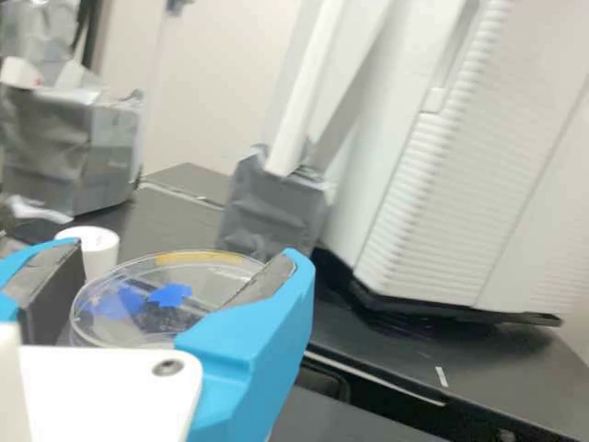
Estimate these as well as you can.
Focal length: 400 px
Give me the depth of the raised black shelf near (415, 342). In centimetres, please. 38.6 centimetres
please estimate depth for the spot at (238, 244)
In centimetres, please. 38.9 centimetres
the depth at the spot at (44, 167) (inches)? 15.6 inches
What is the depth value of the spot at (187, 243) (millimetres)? 445 millimetres
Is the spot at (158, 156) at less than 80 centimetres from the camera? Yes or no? no
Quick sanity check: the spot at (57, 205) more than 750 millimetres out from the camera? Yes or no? no
